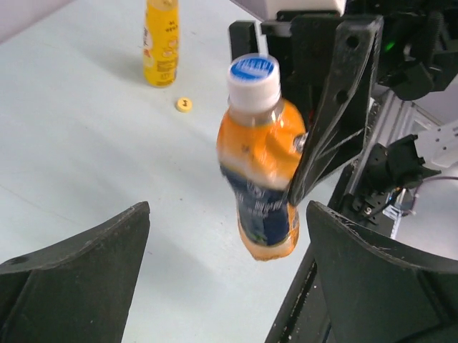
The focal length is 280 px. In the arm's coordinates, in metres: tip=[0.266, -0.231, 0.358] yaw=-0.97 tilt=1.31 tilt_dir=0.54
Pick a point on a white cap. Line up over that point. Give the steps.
White cap: at (253, 73)
Going straight down, the gripper lands at: (180, 268)
Gap right in the image ~ 0.007 m
Gap up in the image ~ 0.067 m
Image right, in the arm's axes = (cos(yaw), sin(yaw)) = (cos(-0.97), sin(-0.97)) = (0.565, -0.825)
Image up, in the arm's axes = (-sin(yaw), cos(yaw)) = (0.825, 0.565)
Move = gap right * image right + gap up * image up = 0.007 * (0.565, -0.825) + 0.067 * (0.825, 0.565) = (0.059, 0.032) m
New position = tip + move = (0.266, -0.231) + (0.059, 0.032) = (0.325, -0.199) m
Length of the move = sqrt(0.059**2 + 0.032**2) = 0.067 m
Lined up already (within 0.02 m)? 0.067 >= 0.02, so no
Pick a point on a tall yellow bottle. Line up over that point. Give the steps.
Tall yellow bottle: at (161, 33)
Going straight down, the gripper lands at: (180, 268)
Gap right in the image ~ -0.067 m
Gap up in the image ~ 0.356 m
Image right, in the arm's axes = (cos(yaw), sin(yaw)) = (cos(-0.97), sin(-0.97)) = (0.565, -0.825)
Image up, in the arm's axes = (-sin(yaw), cos(yaw)) = (0.825, 0.565)
Move = gap right * image right + gap up * image up = -0.067 * (0.565, -0.825) + 0.356 * (0.825, 0.565) = (0.256, 0.256) m
New position = tip + move = (0.266, -0.231) + (0.256, 0.256) = (0.522, 0.025) m
Length of the move = sqrt(0.256**2 + 0.256**2) = 0.362 m
Lined up already (within 0.02 m)? 0.362 >= 0.02, so no
